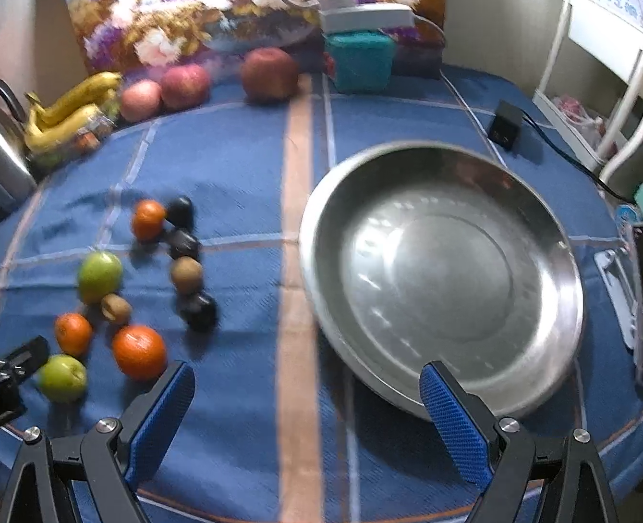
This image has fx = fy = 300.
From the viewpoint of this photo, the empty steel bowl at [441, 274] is 0.218 metres away.
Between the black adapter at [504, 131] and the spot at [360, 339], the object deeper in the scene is the black adapter at [504, 131].
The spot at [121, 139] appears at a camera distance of 0.340 metres.
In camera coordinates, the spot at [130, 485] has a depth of 0.045 metres.
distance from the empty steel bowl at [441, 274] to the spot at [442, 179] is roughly 0.100 metres
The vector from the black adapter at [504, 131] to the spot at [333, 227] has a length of 0.266 metres.
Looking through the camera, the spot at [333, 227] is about 0.220 metres away.
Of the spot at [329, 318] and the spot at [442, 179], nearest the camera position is the spot at [329, 318].
